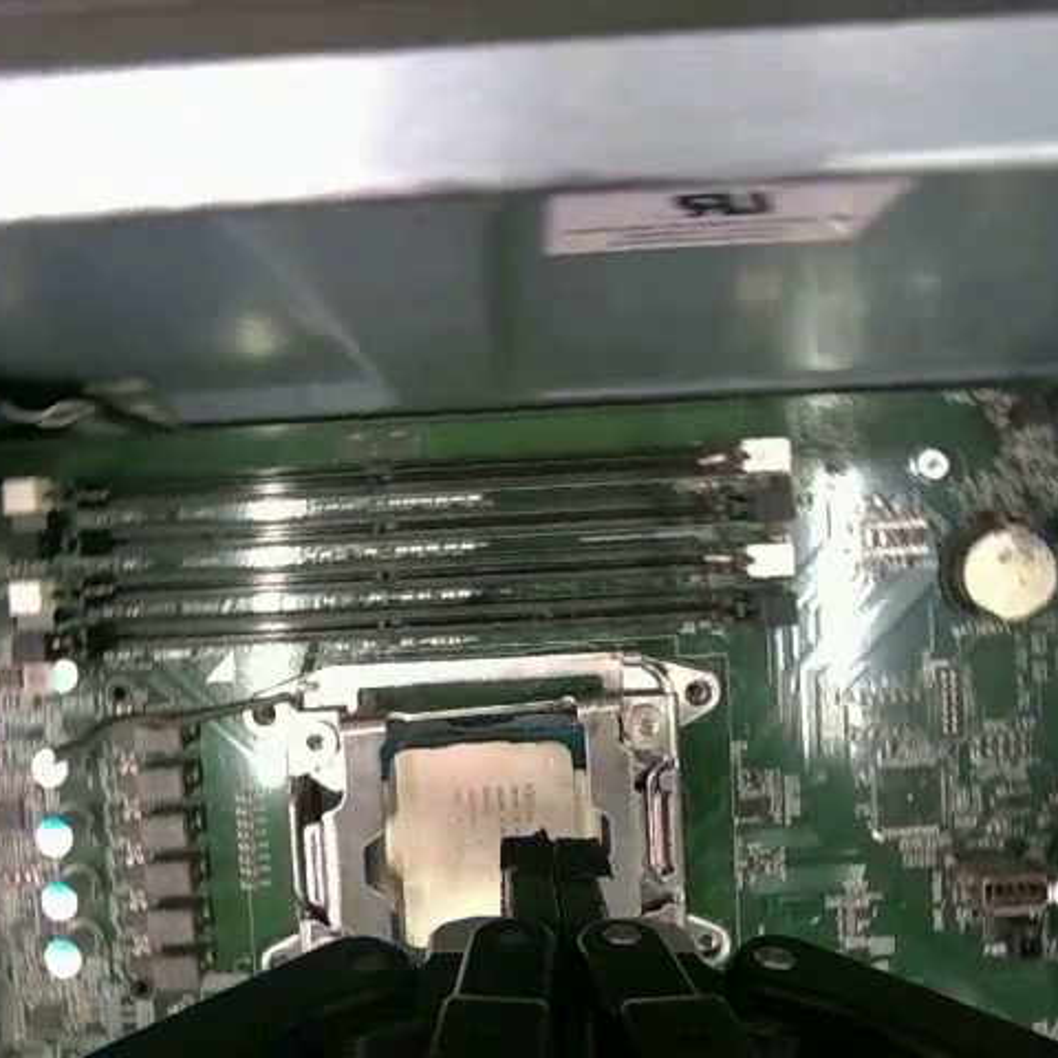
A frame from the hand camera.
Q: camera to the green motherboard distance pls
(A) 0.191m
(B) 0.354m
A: (A) 0.191m
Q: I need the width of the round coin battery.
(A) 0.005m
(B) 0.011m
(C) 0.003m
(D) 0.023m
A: (D) 0.023m
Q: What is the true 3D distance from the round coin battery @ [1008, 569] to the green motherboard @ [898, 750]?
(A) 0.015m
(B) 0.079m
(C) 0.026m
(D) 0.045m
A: (D) 0.045m
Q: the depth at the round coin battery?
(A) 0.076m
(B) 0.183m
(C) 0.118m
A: (B) 0.183m
